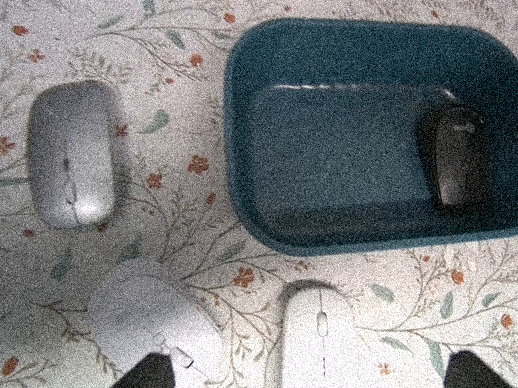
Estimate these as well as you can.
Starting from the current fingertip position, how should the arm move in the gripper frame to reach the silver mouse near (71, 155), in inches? Left by 6.6 inches, up by 0.5 inches, forward by 5.7 inches.
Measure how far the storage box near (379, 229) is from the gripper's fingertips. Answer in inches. Approximately 7.3 inches.
